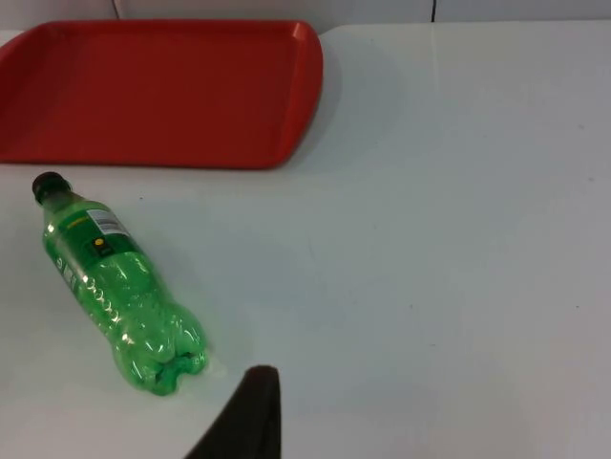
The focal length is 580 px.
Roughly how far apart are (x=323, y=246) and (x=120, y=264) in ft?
0.556

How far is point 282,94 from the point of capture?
645 mm

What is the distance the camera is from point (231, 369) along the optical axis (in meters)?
0.435

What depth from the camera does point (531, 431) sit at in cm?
39.1

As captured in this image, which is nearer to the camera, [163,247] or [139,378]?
[139,378]

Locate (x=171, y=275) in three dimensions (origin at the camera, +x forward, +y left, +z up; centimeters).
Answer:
(49.5, 11.3, -2.5)

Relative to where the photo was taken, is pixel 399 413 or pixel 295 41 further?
pixel 295 41

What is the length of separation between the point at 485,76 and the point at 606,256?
0.263 meters

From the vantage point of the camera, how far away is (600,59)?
2.144 ft

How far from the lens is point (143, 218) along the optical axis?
54.0 cm

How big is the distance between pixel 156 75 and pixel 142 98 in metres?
0.044

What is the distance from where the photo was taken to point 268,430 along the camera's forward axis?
0.298 feet

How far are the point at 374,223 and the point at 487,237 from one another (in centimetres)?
9.7

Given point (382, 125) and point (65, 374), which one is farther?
point (382, 125)

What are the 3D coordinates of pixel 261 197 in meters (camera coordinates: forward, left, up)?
(0.549, 0.041, 0.046)

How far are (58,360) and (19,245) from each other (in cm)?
13.7

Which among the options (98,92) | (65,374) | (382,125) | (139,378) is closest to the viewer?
(139,378)

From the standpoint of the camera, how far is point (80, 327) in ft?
1.532

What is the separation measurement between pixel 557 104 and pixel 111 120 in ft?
1.540

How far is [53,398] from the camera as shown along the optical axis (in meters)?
0.429

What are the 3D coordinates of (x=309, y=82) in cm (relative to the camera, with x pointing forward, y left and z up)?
(63.2, -0.6, 17.7)

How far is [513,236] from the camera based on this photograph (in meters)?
0.499

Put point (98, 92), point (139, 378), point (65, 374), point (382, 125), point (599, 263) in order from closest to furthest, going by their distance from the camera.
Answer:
point (139, 378) < point (65, 374) < point (599, 263) < point (382, 125) < point (98, 92)
